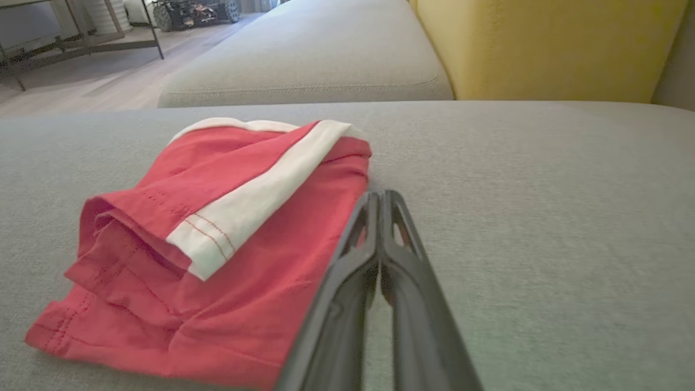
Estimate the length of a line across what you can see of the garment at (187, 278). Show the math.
Real size ≈ 15.6 cm
Endpoints: (146, 372), (259, 121)
Size in the image = √((259 − 146)² + (372 − 121)²) = 275 px
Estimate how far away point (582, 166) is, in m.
0.29
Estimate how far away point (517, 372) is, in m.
0.16
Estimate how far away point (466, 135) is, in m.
0.34
